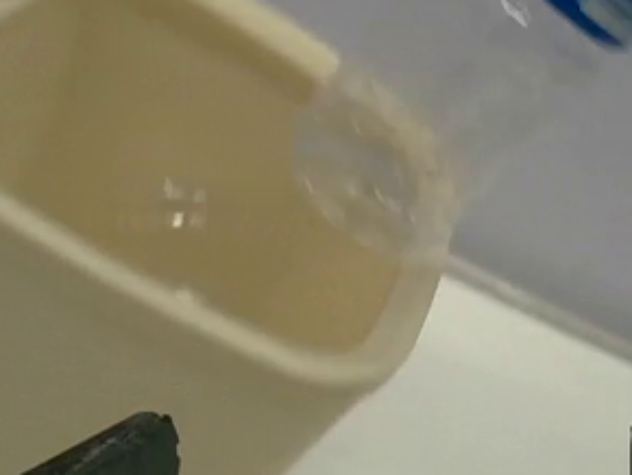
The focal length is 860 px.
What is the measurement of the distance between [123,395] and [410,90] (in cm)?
14.4

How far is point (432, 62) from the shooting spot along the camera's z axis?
24.3 centimetres

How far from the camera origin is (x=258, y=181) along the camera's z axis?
46.1 centimetres

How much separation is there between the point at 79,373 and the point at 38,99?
182mm

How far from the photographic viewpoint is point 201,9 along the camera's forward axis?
1.386 feet

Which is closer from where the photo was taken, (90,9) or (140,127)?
(90,9)

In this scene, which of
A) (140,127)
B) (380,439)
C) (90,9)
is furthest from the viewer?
(380,439)

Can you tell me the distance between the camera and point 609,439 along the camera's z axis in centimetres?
75.7

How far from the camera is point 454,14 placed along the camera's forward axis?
23.5 centimetres

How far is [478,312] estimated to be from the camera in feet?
2.61

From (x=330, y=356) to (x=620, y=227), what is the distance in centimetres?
59.2

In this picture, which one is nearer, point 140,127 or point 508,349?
point 140,127

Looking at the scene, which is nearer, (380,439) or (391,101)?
(391,101)

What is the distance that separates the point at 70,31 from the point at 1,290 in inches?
6.84

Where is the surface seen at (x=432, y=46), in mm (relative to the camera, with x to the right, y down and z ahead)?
(33, -53, 242)

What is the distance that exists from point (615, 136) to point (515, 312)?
196 mm

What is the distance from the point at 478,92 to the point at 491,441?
499 mm

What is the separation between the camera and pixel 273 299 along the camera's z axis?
49.1cm

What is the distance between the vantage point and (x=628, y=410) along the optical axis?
803mm

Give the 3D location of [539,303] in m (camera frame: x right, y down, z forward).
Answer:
(0.229, 0.068, 0.853)

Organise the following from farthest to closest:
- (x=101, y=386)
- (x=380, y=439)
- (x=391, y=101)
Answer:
(x=380, y=439) → (x=101, y=386) → (x=391, y=101)

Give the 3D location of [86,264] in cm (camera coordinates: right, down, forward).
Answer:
(-6.8, 0.9, 26.7)

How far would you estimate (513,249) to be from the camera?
0.84m
